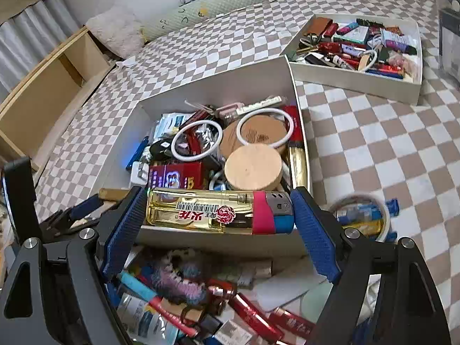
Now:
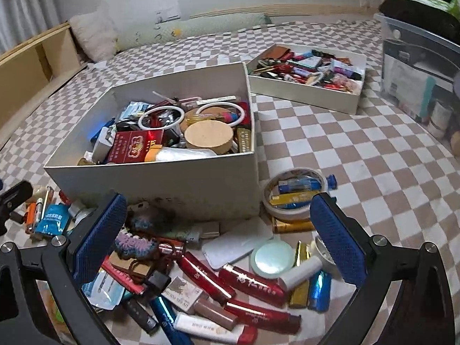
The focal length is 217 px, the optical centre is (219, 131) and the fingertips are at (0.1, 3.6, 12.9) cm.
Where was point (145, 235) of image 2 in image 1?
[194, 281]
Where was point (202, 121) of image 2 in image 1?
[244, 146]
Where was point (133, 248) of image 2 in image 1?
[184, 294]
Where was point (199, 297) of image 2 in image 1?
[249, 340]
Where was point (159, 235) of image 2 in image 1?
[209, 278]
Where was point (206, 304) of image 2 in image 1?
out of view
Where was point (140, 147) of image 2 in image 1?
[177, 185]
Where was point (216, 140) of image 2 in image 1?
[262, 177]
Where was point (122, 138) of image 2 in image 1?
[156, 174]
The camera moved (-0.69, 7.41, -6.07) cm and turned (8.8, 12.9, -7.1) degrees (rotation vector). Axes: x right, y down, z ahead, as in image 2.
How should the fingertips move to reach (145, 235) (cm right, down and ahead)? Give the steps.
Match in image 1: (194, 281)
Lens distortion: too large to triangulate
Depth by eye ≈ 23.5 cm
Right of the camera ≈ -9.1 cm
Down from the camera ≈ 12.8 cm
From the fingertips = (right, down, depth) - fingertips = (-9.1, 12.8, 23.5) - (0.1, 3.6, 12.9) = (-9.2, 9.2, 10.6) cm
Between the fingers? no
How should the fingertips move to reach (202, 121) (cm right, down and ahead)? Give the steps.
Match in image 1: (244, 146)
Lens distortion: small
Without the rotation = (244, 146) rotated by (-8.8, -12.9, 7.1) degrees = (191, 180)
Parallax in y = 180 - 121 = 59 px
Pixels from centre = 180 - 131 = 49 px
Depth = (focal length · move down - pixels from centre · move ahead) / parallax = (217 · 7.41 - 49 · (-6.07)) / 59 = (1607.97 - (-297.43)) / 59 = 1905.4 / 59 = 32.3 cm
Right of the camera = (x - centre x) · depth / focal length = (202 - 219) · 32.3 / 217 = -2.5 cm
Down from the camera = (y - centre y) · depth / focal length = (121 - 131) · 32.3 / 217 = -1.5 cm
From the fingertips = (right, down, depth) - fingertips = (-2.5, -1.5, 32.3) - (0.1, 3.6, 12.9) = (-2.6, -5.1, 19.4) cm
Between the fingers? no
